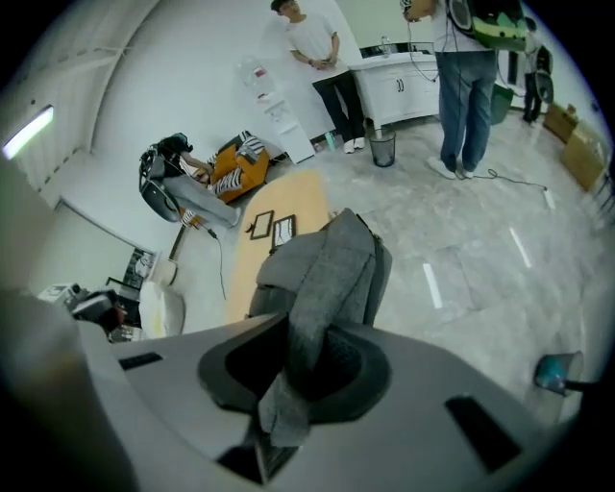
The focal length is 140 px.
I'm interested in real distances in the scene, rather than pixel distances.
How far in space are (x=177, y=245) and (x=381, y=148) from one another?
361.0 centimetres

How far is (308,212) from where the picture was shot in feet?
1.90

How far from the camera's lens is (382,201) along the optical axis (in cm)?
90.7

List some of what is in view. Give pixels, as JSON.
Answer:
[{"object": "backpack", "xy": [332, 264]}]

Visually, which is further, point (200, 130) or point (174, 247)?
point (174, 247)

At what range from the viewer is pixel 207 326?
1.17 metres

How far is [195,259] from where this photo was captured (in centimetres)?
180.5

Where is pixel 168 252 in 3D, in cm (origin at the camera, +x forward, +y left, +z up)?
(227.8, 261.7, -13.6)

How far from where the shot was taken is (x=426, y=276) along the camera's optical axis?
24.22 inches

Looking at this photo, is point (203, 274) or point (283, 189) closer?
point (283, 189)

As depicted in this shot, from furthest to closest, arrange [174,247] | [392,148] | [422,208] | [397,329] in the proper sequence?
[174,247] → [392,148] → [422,208] → [397,329]

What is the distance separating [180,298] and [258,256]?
1.76 meters

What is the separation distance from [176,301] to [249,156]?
6.178ft

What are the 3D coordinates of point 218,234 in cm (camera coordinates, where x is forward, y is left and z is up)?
(175.6, 108.1, 13.8)

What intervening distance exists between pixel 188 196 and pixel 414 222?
1.79 m

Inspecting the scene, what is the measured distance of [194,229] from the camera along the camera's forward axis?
92.08 inches

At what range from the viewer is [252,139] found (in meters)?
1.44

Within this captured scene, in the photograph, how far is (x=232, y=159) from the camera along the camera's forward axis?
152.3 cm
